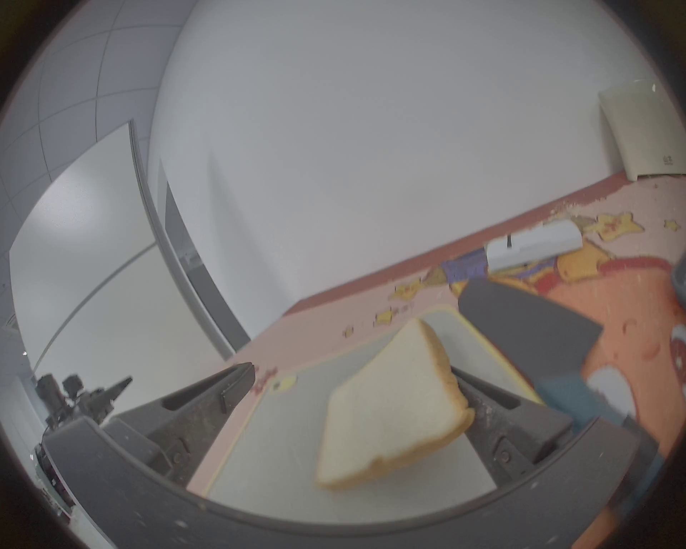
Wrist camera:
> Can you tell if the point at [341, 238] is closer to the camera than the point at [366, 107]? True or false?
false
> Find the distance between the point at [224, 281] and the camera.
Seen from the camera, the point at [224, 281] lies at a depth of 109.1 cm.
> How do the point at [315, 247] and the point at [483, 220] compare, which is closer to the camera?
Looking at the point at [315, 247] and the point at [483, 220], the camera sits closer to the point at [483, 220].
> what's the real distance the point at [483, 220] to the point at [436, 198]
The point at [436, 198] lies at a distance from the point at [483, 220] of about 11.0 cm.
